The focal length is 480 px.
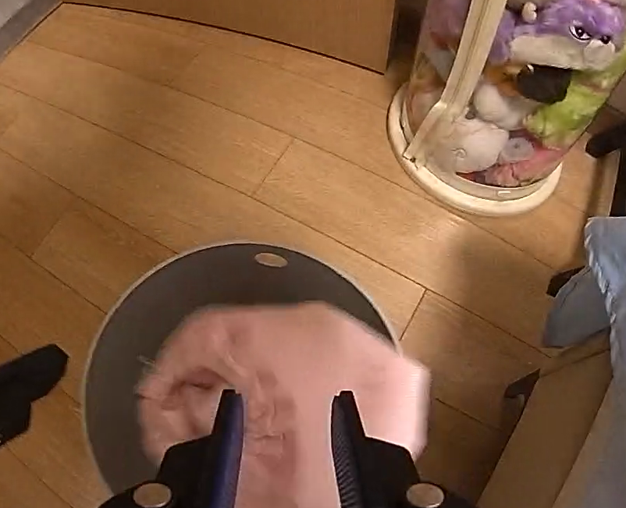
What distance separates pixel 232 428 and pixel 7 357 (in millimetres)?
655

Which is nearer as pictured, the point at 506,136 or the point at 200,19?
the point at 506,136

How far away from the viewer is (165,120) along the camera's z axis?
0.74 metres

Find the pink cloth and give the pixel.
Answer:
[286,377]

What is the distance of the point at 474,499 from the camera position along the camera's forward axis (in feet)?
1.67

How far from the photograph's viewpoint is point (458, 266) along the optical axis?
2.077 ft

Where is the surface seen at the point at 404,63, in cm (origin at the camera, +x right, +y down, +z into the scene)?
(16.1, -33.2, 78.0)

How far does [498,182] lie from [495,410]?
11.96 inches

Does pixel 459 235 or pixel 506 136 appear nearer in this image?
pixel 506 136

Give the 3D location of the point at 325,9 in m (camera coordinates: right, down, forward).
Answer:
(0.024, -0.386, 0.689)

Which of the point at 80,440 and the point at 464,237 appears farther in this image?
the point at 464,237

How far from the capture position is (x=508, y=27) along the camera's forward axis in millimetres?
401

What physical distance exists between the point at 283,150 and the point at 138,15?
49.3cm

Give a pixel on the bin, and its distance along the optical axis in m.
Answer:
(122, 346), 0.340 m

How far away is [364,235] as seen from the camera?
65.2cm

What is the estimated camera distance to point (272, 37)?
0.80m

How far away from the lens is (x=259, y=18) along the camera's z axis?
2.518ft

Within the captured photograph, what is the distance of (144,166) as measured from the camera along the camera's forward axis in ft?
2.32

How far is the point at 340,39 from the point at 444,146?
285mm
